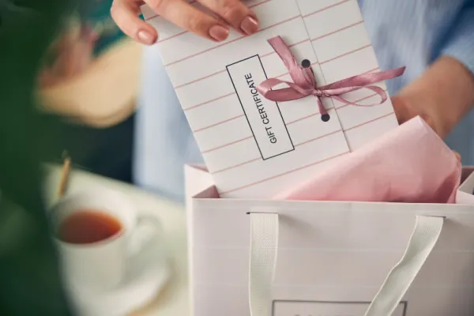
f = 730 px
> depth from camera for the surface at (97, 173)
65.3 centimeters.
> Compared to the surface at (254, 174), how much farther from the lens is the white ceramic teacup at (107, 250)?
8.2 centimeters.
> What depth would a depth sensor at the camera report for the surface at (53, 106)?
62.2 centimeters.
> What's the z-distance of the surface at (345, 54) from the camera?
51.0 centimeters.
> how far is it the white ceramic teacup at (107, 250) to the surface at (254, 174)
15.9 centimeters.
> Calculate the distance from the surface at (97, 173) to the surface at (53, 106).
7.3 centimeters.
